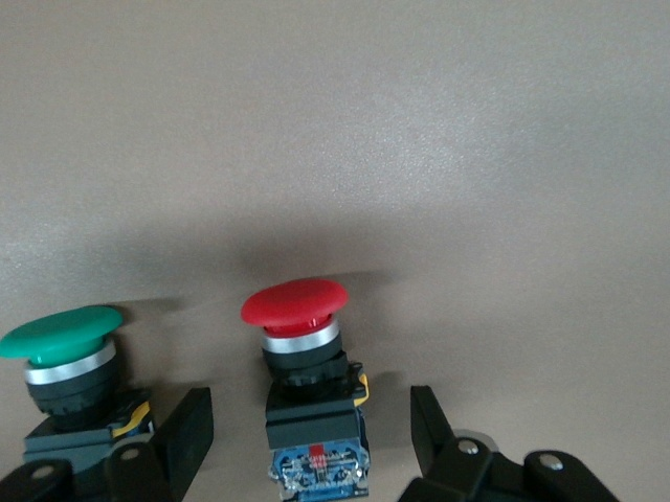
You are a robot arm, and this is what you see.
For a straight-on approach to the small plastic red button at pixel 291,309, what lateral and vertical repositioning does the gripper need first in metres? No need to be exact.
Answer: 0.01 m to the left, then 0.04 m up
I'm trying to aim at the green-capped button at pixel 59,339 — tell me the sideways and up/down shift. I need it in metres. No need to be exact.
Answer: 0.09 m to the left, then 0.03 m up
